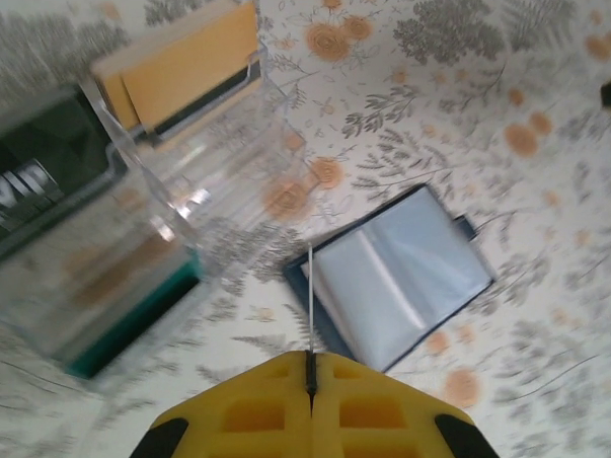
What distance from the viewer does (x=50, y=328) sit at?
0.242 m

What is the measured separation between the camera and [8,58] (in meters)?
0.293

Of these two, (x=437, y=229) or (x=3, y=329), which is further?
(x=437, y=229)

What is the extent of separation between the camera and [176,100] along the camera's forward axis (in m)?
0.211

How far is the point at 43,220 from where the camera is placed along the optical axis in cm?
18.9

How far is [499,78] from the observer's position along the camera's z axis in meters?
0.426

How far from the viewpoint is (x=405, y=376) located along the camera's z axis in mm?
291

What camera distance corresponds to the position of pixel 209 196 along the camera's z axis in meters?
0.297

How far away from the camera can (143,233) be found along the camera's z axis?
27.6cm

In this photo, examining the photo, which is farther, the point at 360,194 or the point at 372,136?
the point at 372,136

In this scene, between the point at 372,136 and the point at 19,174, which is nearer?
the point at 19,174

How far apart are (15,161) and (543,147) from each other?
1.467 feet

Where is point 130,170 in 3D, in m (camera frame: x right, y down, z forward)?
(-0.096, -0.032, 0.214)

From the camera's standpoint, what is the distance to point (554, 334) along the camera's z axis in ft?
1.102

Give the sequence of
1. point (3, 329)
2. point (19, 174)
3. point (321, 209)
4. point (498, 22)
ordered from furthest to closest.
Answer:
point (498, 22), point (321, 209), point (3, 329), point (19, 174)

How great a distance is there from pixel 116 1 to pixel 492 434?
463mm

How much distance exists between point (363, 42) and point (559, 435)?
0.385 metres

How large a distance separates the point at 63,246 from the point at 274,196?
151 millimetres

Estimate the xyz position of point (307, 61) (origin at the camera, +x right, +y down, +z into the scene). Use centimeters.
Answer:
(0.2, -15.6, 36.5)

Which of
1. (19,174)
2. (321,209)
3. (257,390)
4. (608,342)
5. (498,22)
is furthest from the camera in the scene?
(498,22)

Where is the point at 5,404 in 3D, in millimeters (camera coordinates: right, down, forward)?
(-173, 101, 225)

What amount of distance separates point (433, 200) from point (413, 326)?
0.109 meters

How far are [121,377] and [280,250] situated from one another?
13.4 centimetres
